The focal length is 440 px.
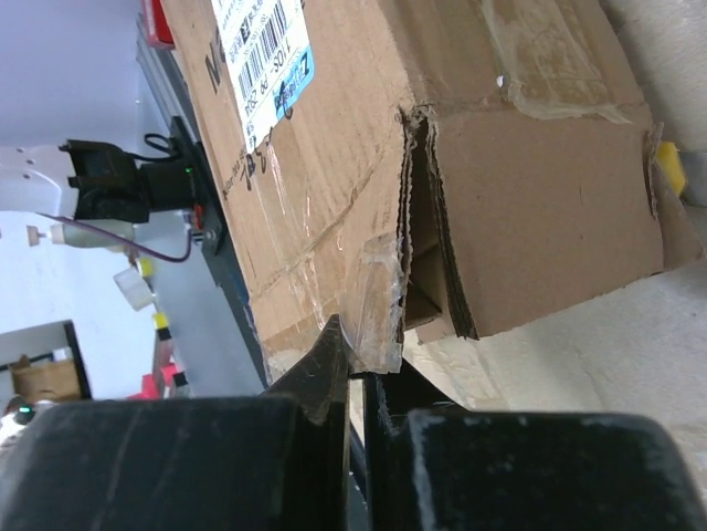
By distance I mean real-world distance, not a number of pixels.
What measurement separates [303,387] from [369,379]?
1.7cm

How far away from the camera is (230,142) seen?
0.20 metres

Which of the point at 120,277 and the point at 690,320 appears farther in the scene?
the point at 120,277

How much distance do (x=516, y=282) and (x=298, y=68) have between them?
92 millimetres

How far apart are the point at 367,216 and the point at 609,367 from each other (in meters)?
0.14

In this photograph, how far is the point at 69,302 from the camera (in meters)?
2.18

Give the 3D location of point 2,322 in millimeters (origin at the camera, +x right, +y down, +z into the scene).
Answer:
(-1690, 235, 2015)

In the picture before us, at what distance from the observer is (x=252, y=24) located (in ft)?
0.54

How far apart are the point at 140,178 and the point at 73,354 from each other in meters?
2.10

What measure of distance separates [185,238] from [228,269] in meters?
0.18

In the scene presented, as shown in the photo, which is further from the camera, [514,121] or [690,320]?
[690,320]

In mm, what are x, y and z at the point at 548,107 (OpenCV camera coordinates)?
(46, -41, 107)

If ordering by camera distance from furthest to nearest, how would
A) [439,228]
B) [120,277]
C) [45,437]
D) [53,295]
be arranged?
[53,295] > [120,277] > [439,228] > [45,437]

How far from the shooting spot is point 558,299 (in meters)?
0.11

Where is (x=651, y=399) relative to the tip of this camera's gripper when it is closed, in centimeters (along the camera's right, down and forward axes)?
(12.0, 3.5, 2.7)

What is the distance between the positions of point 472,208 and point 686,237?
7.5cm

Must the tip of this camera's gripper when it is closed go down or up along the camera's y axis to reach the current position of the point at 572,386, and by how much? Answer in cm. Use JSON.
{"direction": "down", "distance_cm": 3.6}

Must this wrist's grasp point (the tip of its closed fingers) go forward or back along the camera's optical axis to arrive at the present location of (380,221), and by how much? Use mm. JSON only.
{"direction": "back", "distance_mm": 47}

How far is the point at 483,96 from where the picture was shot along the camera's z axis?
101 millimetres

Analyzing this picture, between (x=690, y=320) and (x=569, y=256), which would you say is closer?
(x=569, y=256)

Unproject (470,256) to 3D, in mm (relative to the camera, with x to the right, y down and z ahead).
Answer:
(24, -4, 96)

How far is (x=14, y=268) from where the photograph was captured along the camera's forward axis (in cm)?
205.6

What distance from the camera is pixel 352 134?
0.372ft

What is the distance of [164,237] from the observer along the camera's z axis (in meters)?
0.80

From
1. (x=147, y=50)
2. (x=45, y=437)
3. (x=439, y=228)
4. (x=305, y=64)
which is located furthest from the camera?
(x=147, y=50)

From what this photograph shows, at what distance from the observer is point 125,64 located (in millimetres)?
686

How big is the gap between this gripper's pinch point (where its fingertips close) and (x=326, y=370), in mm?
52
